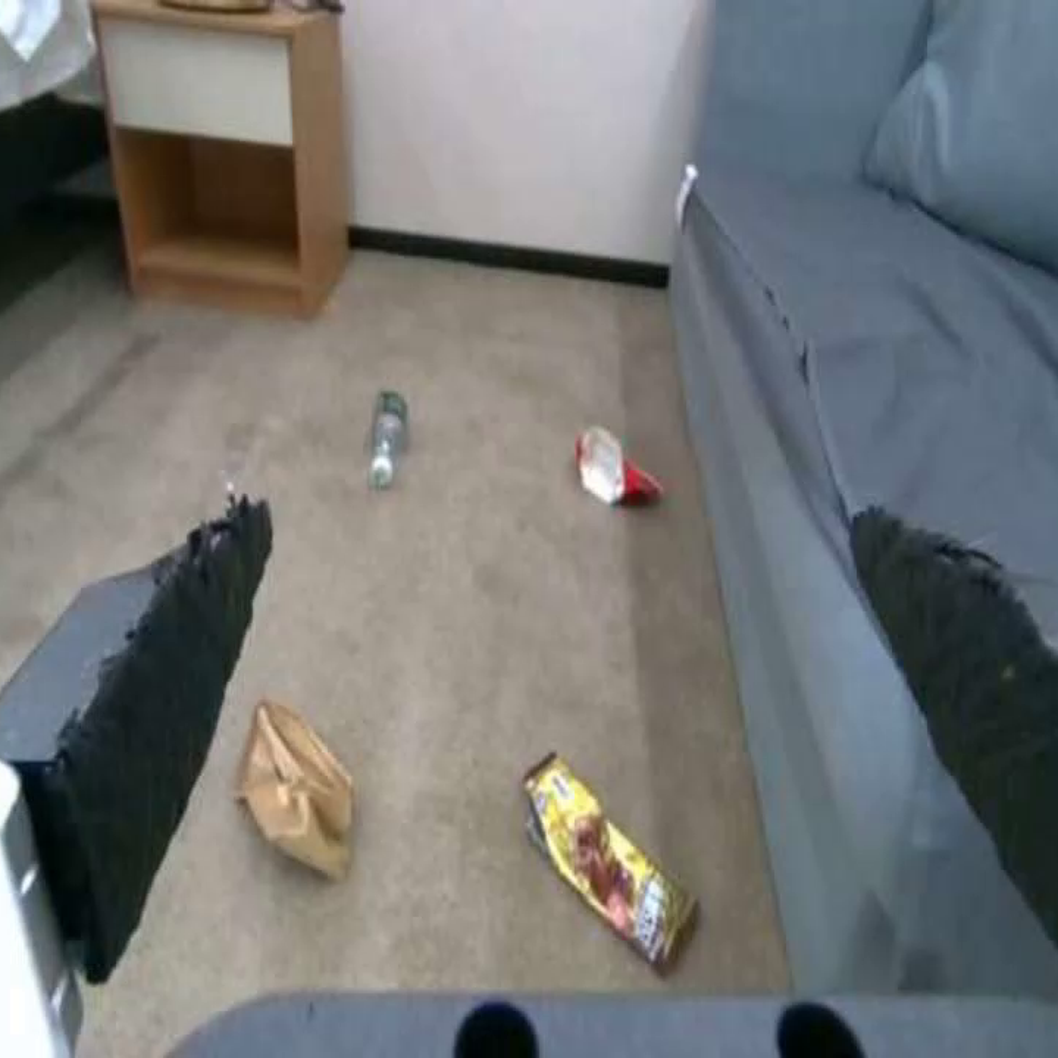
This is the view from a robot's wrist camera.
Could you tell me the width of the gold snack wrapper seen at (614, 876)? Answer: 7.3 cm
Which one is more distant from the lens: the gold snack wrapper seen at (614, 876) or the small bottle? Answer: the small bottle
